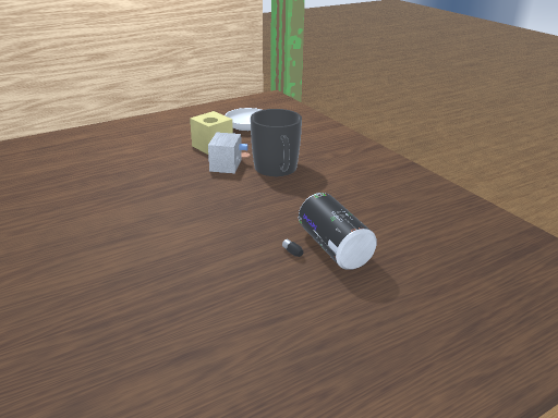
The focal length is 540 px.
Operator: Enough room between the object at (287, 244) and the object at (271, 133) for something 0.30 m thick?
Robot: Nope.
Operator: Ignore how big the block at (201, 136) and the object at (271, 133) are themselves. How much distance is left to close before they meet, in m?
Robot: Around 0.08 m.
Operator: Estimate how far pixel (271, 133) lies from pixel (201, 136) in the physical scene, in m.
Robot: Around 0.19 m.
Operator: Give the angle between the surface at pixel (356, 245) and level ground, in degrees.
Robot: Around 90 deg.
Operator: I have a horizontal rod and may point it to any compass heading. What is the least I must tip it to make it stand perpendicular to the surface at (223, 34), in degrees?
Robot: Around 0 deg.
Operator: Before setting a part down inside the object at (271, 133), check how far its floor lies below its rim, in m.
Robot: Around 0.10 m.
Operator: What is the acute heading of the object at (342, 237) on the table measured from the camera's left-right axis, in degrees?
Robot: Around 65 deg.
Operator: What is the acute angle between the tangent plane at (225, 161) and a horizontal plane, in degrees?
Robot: Around 90 deg.
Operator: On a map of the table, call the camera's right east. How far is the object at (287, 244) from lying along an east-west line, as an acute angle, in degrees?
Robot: Around 50 deg.
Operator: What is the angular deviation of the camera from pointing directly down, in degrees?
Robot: Around 59 deg.
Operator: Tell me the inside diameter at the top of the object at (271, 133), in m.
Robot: Around 0.09 m.
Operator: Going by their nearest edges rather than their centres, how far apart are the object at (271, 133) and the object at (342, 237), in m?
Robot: Around 0.15 m.
